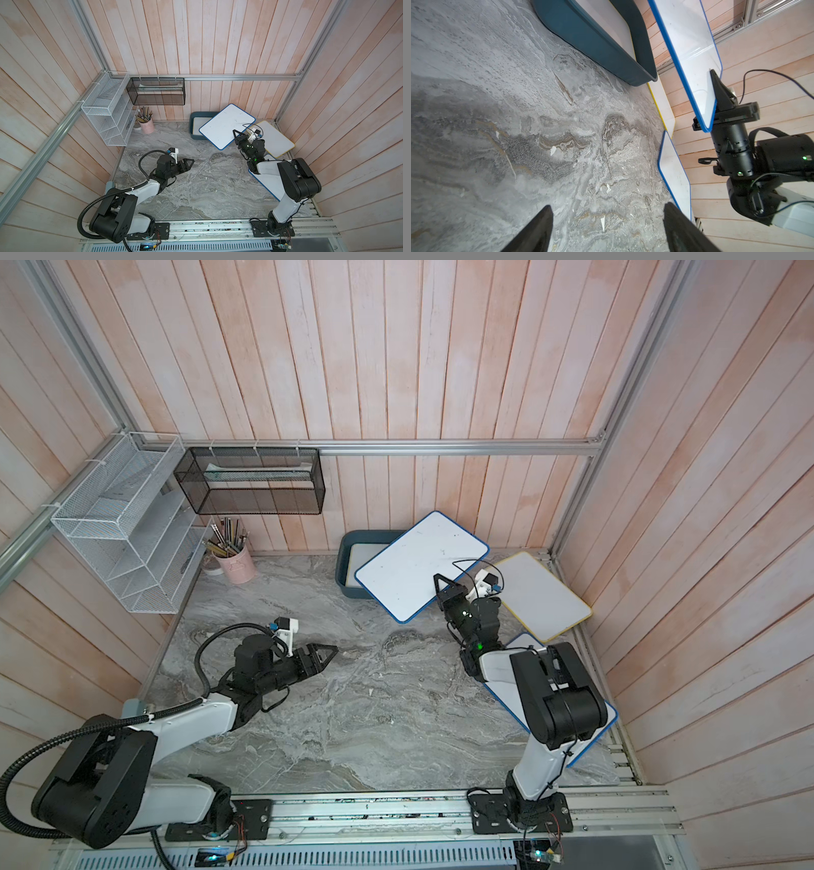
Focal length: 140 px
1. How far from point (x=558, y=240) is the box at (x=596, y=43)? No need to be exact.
28 centimetres.
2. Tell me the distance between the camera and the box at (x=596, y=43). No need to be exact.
25 centimetres.
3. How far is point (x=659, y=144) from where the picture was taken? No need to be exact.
48 centimetres.
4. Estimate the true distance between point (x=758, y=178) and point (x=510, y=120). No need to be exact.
40 centimetres.
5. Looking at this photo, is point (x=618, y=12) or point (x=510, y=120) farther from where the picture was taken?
Point (x=618, y=12).
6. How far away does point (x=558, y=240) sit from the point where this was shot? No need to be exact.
16 centimetres.
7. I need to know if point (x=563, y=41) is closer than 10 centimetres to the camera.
No.
